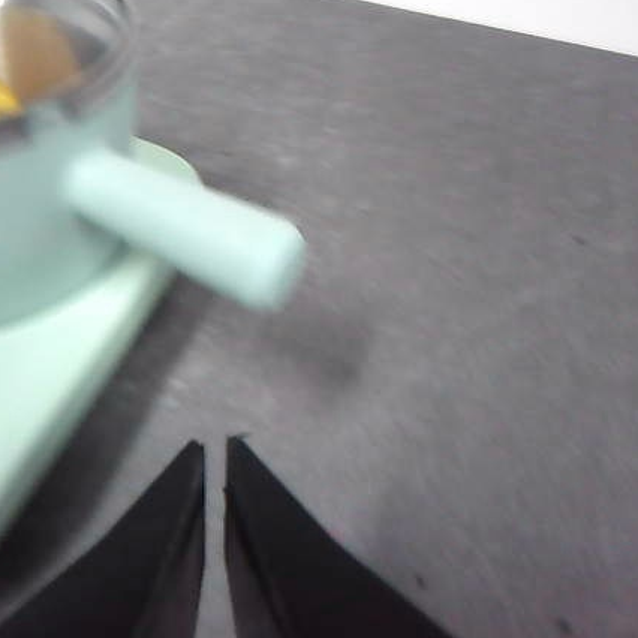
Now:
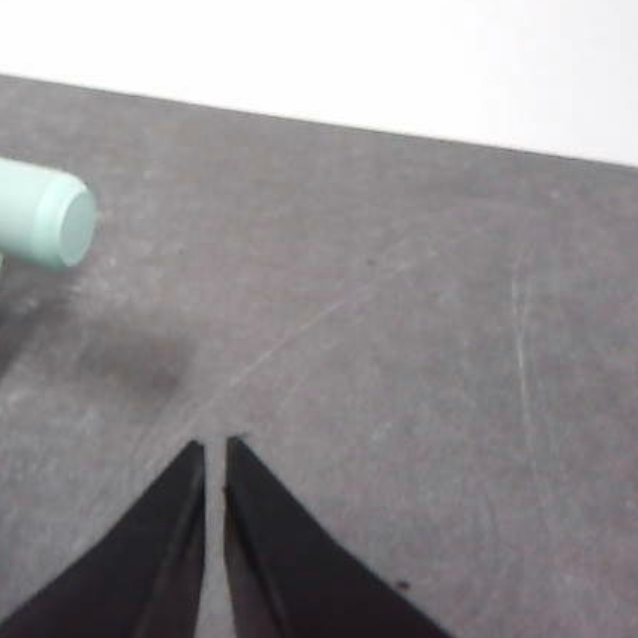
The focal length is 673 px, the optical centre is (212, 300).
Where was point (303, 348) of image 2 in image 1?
[488, 345]
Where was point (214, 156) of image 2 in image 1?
[413, 84]
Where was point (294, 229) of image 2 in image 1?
[494, 189]
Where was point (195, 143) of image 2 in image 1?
[393, 65]
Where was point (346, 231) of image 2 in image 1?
[555, 195]
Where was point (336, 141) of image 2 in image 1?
[558, 65]
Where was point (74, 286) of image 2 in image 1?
hidden
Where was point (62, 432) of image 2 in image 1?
[241, 414]
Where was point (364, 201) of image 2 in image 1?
[582, 154]
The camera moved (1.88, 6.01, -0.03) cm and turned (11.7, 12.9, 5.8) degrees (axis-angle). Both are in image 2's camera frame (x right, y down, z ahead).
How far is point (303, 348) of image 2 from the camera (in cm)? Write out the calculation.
In image 1: (488, 345)
Lens distortion: small
Corrected for the turn = (488, 345) rotated by (-11.7, -12.9, -5.8) degrees = (338, 460)
Shift in y = 460 - 348 = 112 px
Pixels from centre = 460 - 300 = 160 px
Depth = (focal length * move down - pixels from centre * move ahead) / shift = (673 * 6.01 - 160 * (-0.03)) / 112 = (4044.73 - (-4.8)) / 112 = 4049.53 / 112 = 36.2 cm
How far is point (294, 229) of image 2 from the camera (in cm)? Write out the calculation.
In image 1: (494, 189)
Lens distortion: small
Corrected for the turn = (494, 189) rotated by (-11.7, -12.9, -5.8) degrees = (321, 312)
Shift in y = 312 - 229 = 83 px
Pixels from centre = 312 - 300 = 12 px
Depth = (focal length * move down - pixels from centre * move ahead) / shift = (673 * 6.01 - 12 * (-0.03)) / 83 = (4044.73 - (-0.36)) / 83 = 4045.09 / 83 = 48.7 cm
